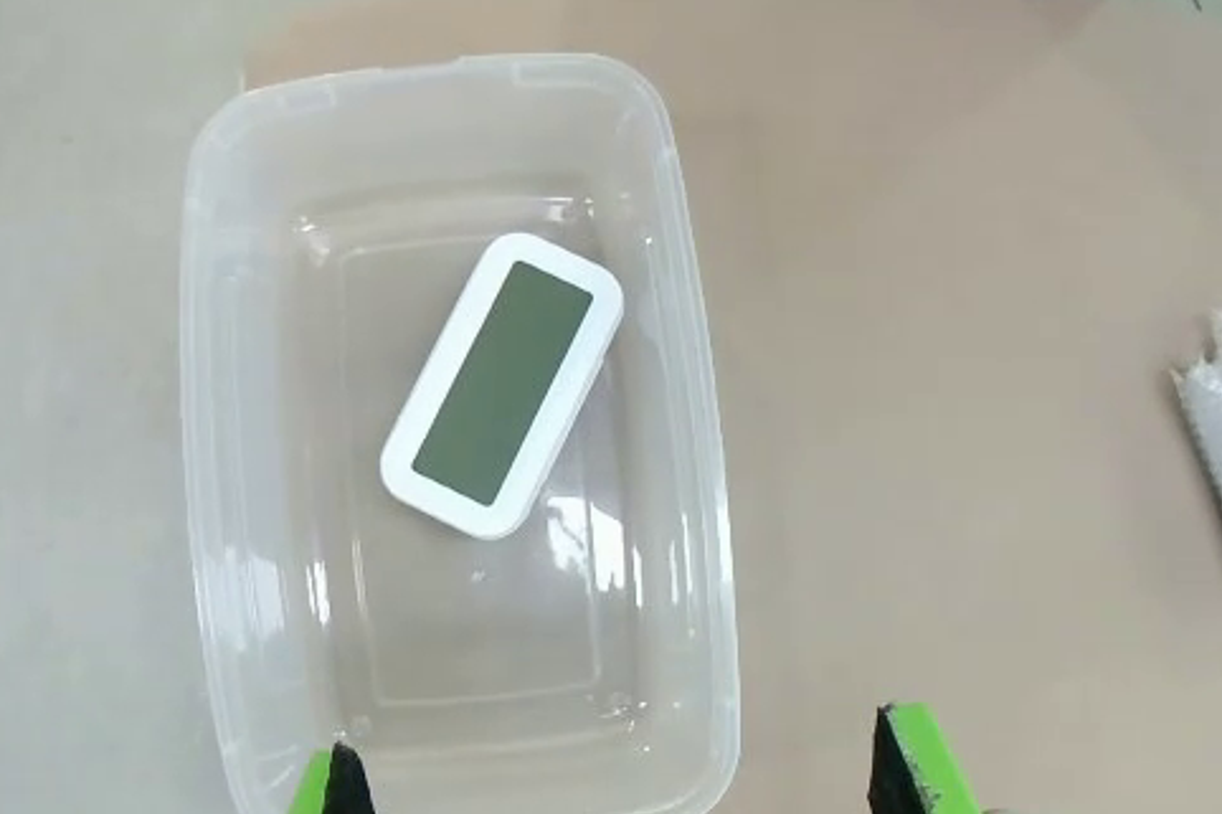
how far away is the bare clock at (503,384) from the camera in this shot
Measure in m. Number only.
0.415

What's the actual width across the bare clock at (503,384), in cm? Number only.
7.5

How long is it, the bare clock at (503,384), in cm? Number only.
13.8

